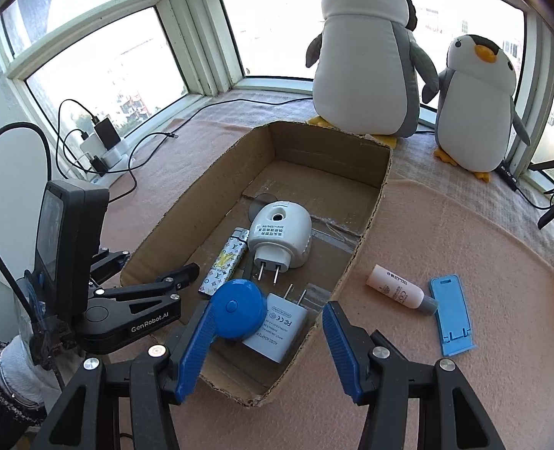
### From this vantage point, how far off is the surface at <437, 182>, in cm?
about 26.6 cm

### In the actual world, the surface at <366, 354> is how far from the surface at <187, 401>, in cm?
about 18.1 cm

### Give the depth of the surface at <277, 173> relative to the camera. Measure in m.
about 0.305 m

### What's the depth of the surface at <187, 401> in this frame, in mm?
about 158 mm

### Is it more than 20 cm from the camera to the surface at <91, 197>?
no

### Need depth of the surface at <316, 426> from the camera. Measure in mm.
about 135 mm

